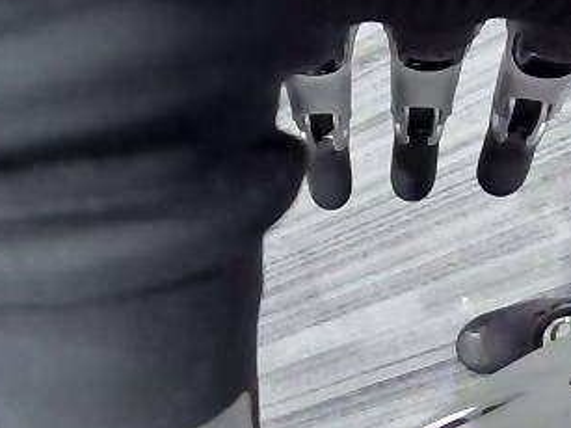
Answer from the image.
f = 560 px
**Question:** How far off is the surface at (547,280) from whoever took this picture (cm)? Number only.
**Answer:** 52.3

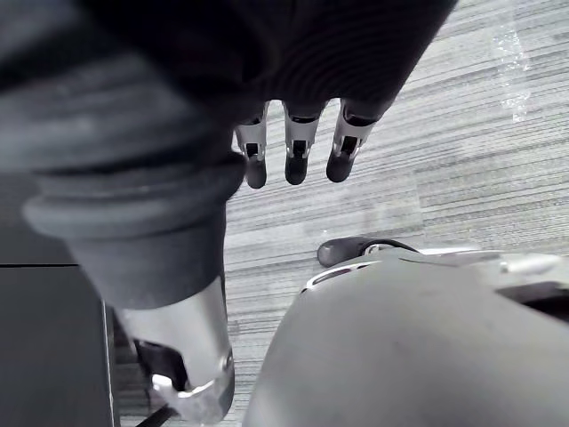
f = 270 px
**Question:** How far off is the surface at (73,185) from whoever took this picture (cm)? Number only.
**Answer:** 4.9

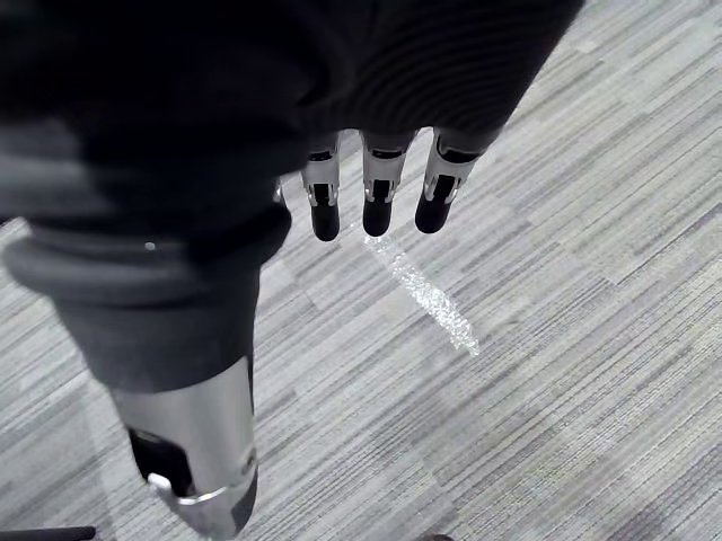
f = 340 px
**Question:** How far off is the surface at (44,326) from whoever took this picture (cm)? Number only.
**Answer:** 101.3

